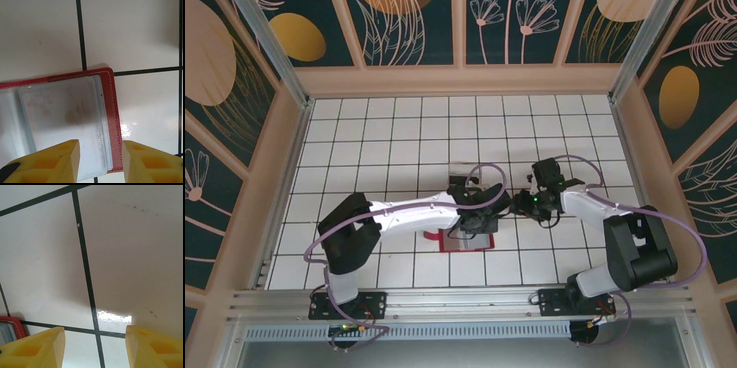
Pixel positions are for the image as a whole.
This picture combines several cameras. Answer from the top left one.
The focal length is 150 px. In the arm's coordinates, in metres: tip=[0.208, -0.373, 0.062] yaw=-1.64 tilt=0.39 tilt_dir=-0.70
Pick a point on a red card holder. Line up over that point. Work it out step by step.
Red card holder: at (114, 114)
Spot straight below the gripper: (88, 122)
Gap right in the image ≈ 0.026 m
Gap up in the image ≈ 0.005 m
Image right, in the arm's axes = (cos(yaw), sin(yaw)) = (cos(-1.64), sin(-1.64)) = (-0.069, -0.998)
Image up, in the arm's axes = (-sin(yaw), cos(yaw)) = (0.998, -0.069)
Move = gap right * image right + gap up * image up = 0.026 * (-0.069, -0.998) + 0.005 * (0.998, -0.069) = (0.003, -0.026) m
New position = tip + move = (0.208, -0.373) + (0.003, -0.026) = (0.211, -0.399) m
Length of the move = sqrt(0.003^2 + (-0.026)^2) = 0.026 m
Lined up already (within 0.02 m)? 0.026 >= 0.02, so no
